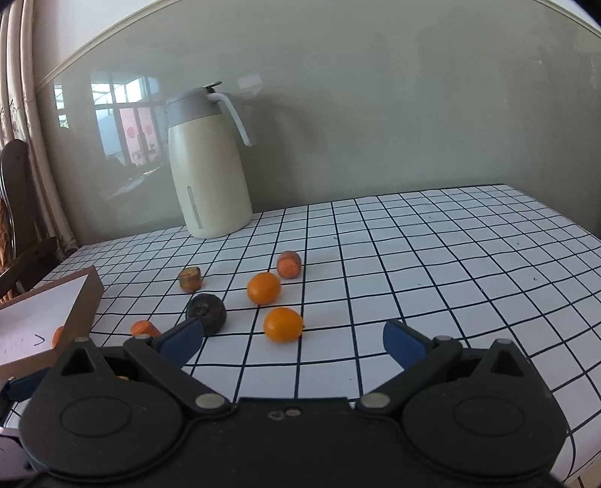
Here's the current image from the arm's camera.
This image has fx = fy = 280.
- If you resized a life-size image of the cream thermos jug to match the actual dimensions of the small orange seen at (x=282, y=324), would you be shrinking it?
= yes
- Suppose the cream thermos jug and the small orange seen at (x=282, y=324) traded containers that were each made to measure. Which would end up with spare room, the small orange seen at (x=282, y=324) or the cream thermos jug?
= the small orange
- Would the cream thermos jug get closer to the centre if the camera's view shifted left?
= yes
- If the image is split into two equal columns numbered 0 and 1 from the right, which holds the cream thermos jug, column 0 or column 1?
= column 1
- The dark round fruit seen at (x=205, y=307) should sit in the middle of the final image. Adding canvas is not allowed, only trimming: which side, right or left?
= right
